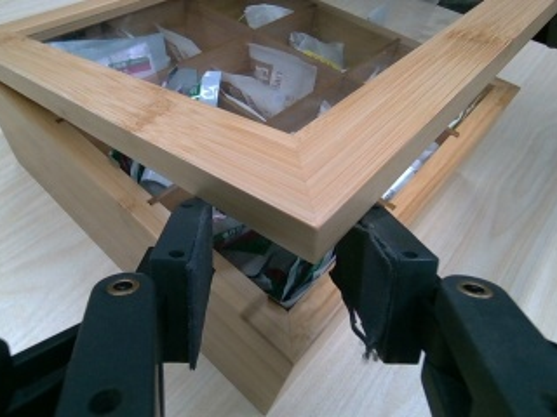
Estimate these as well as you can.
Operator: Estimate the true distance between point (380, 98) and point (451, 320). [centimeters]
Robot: ~7.5 centimetres.
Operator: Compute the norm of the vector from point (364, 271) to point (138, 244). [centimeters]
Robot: ~10.3 centimetres.
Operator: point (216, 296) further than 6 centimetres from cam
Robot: Yes.
